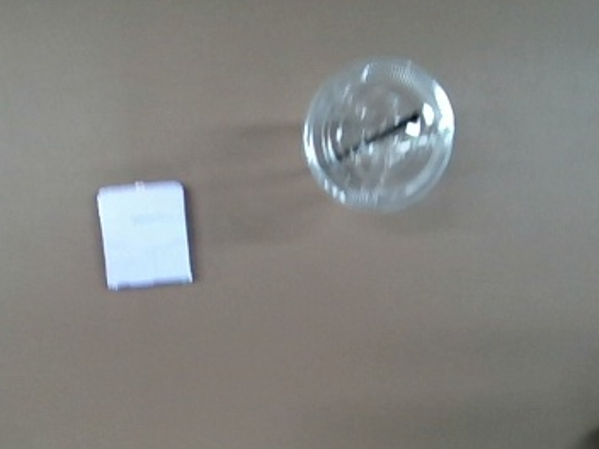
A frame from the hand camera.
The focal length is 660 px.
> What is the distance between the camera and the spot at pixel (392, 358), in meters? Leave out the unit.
0.599
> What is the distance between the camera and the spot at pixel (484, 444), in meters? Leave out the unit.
0.609
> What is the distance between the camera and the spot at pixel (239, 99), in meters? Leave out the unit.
0.580
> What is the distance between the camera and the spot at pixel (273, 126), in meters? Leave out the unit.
0.583
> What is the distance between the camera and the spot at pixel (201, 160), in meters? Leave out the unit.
0.578
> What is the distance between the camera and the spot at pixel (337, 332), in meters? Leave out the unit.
0.593
